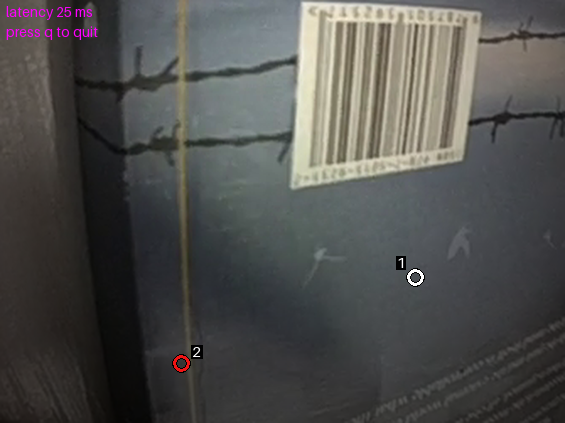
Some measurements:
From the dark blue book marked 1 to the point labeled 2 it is 4.3 centimeters.
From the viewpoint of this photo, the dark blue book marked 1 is 9.7 centimeters away.
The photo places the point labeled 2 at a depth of 7.8 centimeters.
